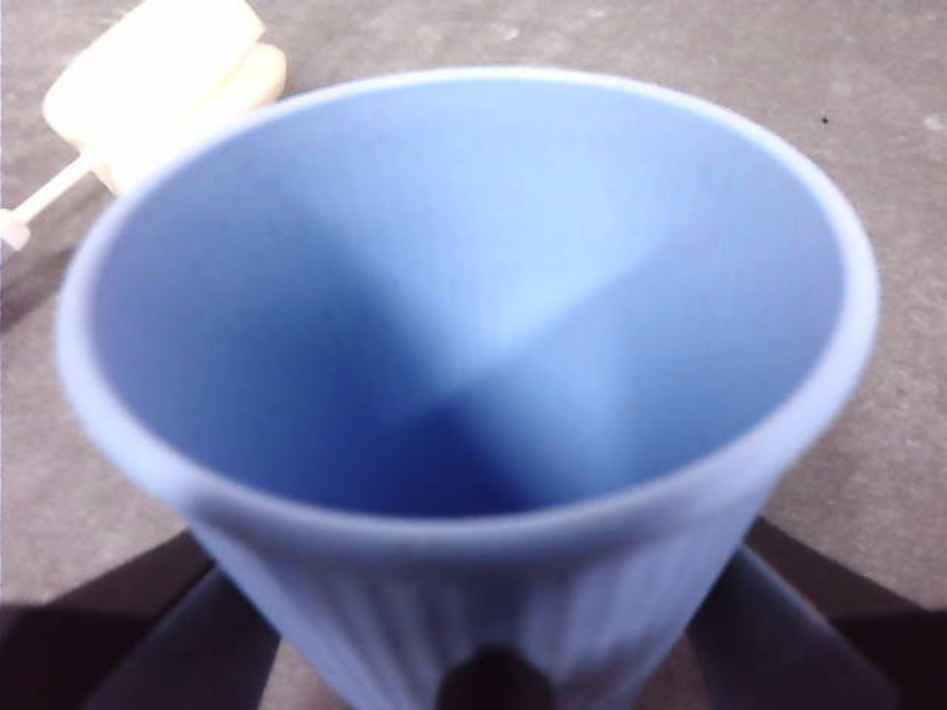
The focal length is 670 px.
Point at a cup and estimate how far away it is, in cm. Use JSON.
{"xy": [474, 296], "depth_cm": 11.3}
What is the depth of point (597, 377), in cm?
11.4
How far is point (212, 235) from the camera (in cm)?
8.7
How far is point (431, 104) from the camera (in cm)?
9.4
